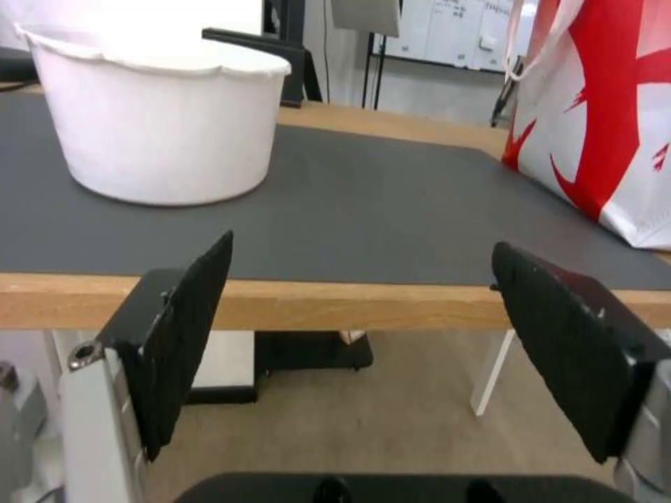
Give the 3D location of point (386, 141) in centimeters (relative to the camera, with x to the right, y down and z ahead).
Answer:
(9.0, -14.6, 59.6)

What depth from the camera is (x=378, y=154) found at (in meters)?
0.525

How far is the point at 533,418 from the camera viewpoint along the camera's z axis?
50.13 inches

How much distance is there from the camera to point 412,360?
1.410 m

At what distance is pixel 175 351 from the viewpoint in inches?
3.58

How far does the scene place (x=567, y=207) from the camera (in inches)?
18.05

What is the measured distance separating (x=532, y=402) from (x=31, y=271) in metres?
1.543

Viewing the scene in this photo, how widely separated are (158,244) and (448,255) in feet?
0.814

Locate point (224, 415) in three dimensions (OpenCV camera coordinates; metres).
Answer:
(-0.360, 0.398, 1.102)

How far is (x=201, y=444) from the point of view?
1024mm

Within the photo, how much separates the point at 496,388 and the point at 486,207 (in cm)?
114.3

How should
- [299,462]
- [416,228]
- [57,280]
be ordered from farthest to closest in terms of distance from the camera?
[299,462]
[416,228]
[57,280]

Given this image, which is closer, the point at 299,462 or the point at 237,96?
the point at 237,96

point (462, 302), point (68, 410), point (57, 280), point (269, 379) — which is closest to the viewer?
point (68, 410)

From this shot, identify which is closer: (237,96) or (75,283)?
(75,283)

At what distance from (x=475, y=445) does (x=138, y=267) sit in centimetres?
120.5

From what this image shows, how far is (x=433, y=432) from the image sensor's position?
1.169 metres

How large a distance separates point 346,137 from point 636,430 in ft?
1.739

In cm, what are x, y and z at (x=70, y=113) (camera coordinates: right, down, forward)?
(-20.9, -8.2, 26.6)

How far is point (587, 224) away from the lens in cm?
42.2

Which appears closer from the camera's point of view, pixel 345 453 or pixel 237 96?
pixel 237 96

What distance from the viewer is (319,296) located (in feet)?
0.828

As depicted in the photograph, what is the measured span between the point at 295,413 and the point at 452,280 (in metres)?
0.968
